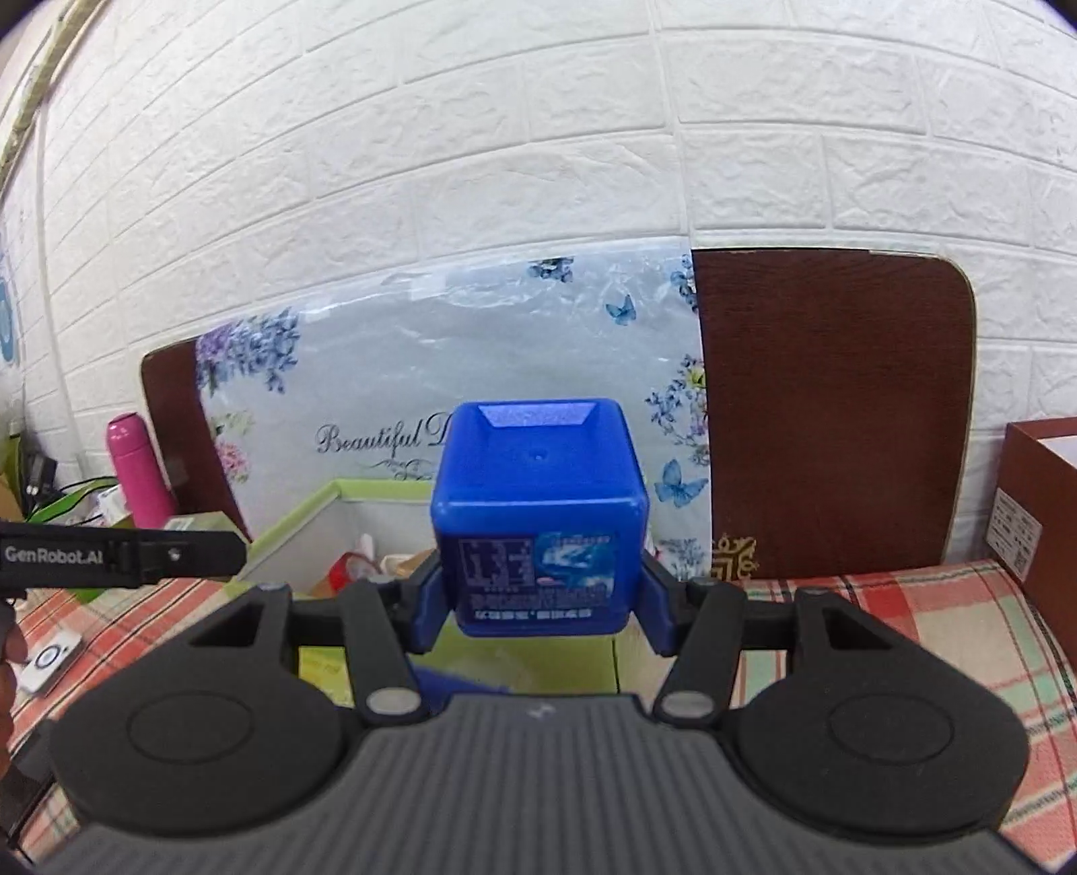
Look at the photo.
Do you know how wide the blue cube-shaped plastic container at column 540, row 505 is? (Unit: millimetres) My estimate is 47 millimetres.
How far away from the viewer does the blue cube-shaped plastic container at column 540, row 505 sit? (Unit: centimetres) Around 11 centimetres.
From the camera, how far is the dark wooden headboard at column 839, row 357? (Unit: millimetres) The depth is 288 millimetres.
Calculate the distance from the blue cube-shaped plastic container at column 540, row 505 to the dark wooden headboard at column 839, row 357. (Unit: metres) Roughly 0.28 metres in a straight line.
